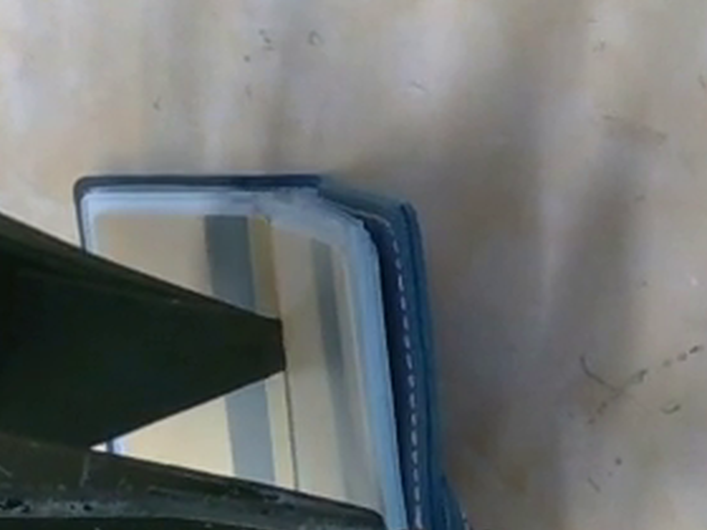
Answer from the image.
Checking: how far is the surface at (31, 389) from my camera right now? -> About 22.0 cm.
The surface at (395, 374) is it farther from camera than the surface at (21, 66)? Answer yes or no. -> No.
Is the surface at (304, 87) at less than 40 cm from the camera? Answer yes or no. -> Yes.
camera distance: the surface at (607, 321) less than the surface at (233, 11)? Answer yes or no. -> Yes.
